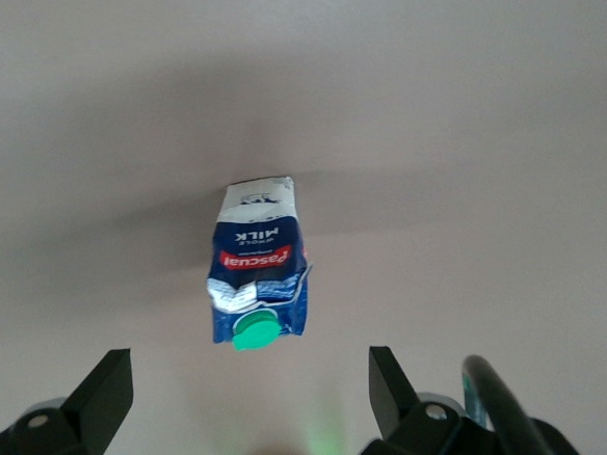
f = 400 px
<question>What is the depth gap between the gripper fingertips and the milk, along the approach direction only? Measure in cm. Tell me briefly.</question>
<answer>12.6 cm along the approach axis.</answer>
